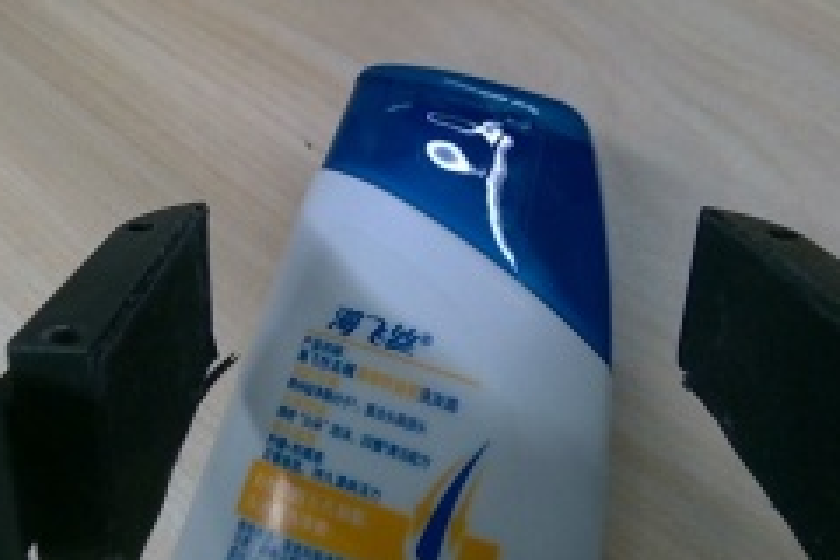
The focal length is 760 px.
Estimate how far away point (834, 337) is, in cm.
7.0
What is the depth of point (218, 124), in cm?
16.0
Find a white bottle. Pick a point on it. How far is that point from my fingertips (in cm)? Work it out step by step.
Where the fingertips would meet: pixel (433, 239), depth ≈ 11.2 cm
White bottle: pixel (404, 498), depth ≈ 9.9 cm
Forward = object depth - fingertip depth = 9.9 - 11.2 = -1.3 cm
Right of the fingertips ≈ -0.5 cm
Down from the fingertips ≈ 3.3 cm
Distance = √(forward² + right² + down²) = √((-1.3)² + (-0.5)² + 3.3²) = 3.6 cm
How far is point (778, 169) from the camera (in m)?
0.14
